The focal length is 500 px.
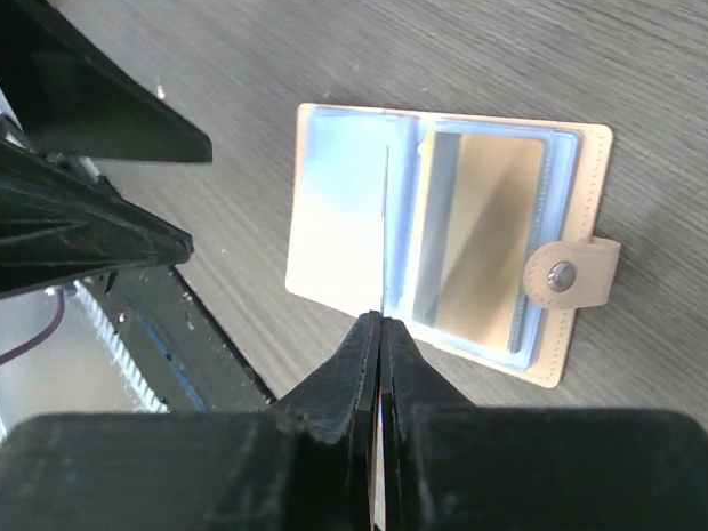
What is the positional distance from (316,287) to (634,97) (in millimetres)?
174

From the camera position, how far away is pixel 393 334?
123 millimetres

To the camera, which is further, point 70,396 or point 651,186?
point 70,396

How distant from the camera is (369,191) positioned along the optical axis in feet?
0.779

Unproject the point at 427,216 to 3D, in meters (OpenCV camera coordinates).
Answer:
(0.033, -0.022, 0.219)

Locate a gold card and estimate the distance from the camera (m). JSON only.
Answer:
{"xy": [479, 233], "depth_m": 0.203}

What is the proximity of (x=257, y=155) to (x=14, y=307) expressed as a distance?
1.591 ft

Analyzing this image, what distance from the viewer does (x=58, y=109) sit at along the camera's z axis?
209mm

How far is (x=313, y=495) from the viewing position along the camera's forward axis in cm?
4.7

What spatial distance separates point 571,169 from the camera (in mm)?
178

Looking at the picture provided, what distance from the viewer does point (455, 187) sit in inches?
8.22

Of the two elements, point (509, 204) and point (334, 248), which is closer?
point (509, 204)

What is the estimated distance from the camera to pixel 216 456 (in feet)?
0.106

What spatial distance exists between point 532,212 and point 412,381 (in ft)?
0.397

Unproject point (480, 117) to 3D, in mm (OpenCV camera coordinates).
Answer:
(53, -62, 203)

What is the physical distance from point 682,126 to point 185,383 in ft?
1.159

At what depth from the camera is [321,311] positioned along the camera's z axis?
11.03 inches

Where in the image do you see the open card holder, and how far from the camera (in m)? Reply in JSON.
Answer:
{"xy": [342, 210], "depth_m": 0.250}
